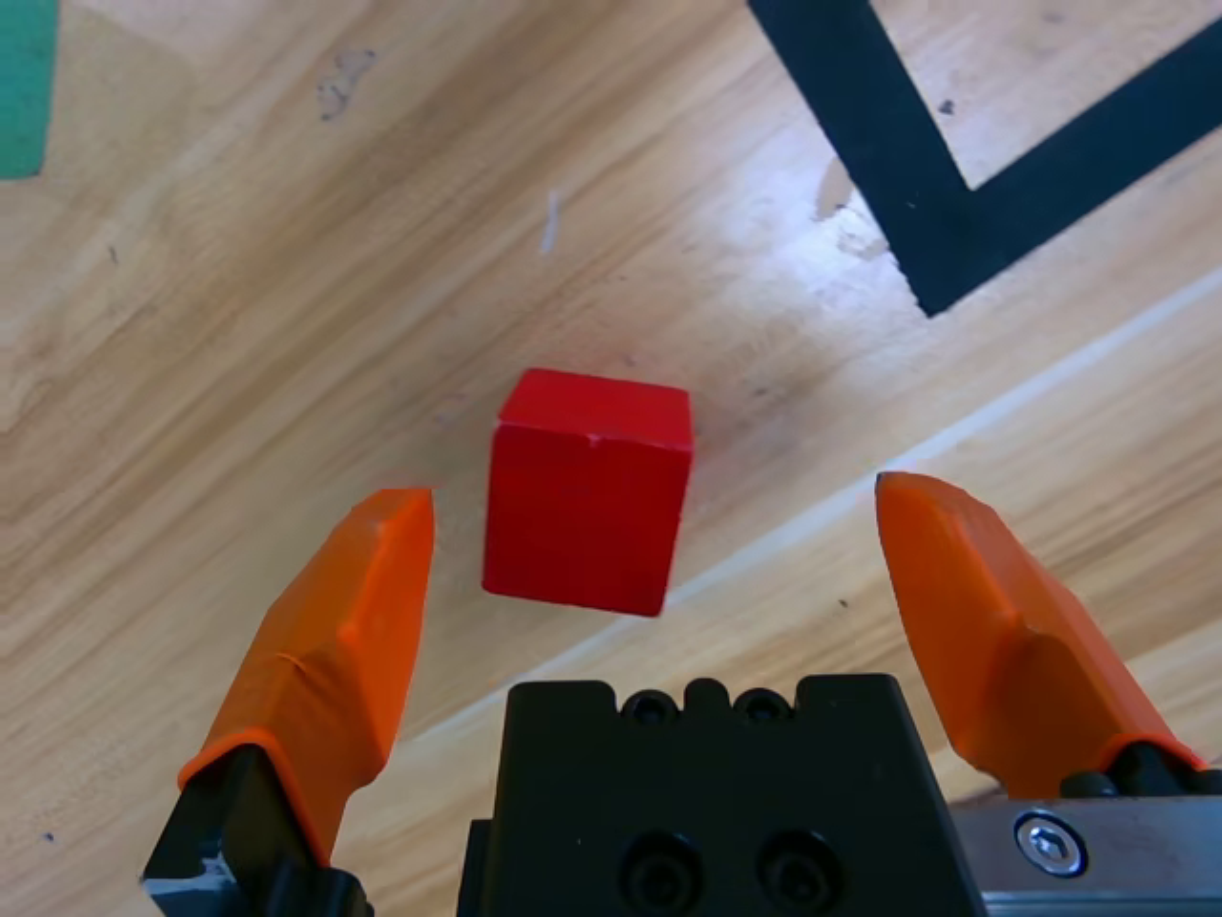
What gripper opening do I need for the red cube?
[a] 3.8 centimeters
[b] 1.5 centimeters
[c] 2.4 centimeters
[a]
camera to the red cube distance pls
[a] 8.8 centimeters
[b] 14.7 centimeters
[b]
